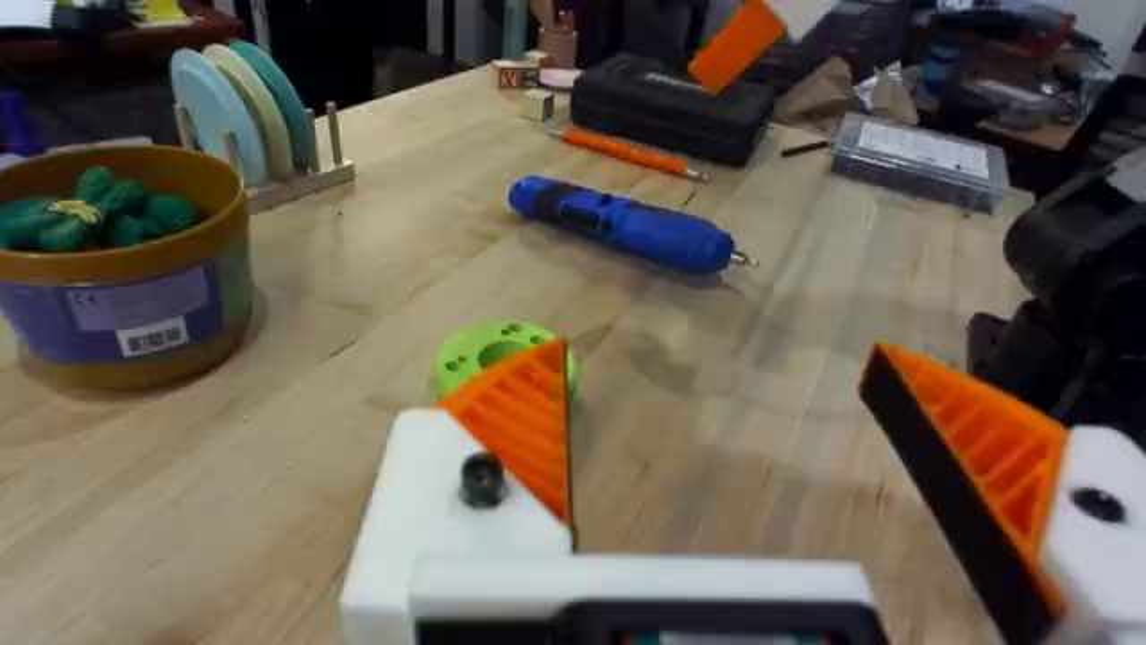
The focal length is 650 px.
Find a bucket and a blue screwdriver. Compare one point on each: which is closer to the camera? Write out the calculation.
Bucket: pixel (129, 316), depth ≈ 33.9 cm
Blue screwdriver: pixel (667, 235), depth ≈ 54.0 cm
Comparison: 33.9 < 54.0
Closer: bucket
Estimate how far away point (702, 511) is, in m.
0.36
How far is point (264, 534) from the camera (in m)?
0.31
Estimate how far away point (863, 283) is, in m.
0.58
